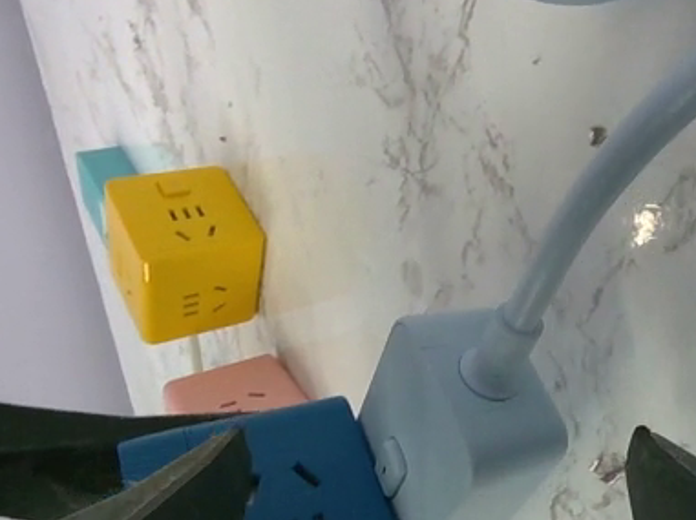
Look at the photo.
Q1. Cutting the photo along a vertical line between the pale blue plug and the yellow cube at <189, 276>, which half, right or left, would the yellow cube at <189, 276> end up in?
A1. left

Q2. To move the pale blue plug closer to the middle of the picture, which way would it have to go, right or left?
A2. left

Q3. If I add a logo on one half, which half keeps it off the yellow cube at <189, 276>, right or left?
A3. right

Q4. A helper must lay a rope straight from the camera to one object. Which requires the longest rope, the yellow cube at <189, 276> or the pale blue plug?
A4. the yellow cube

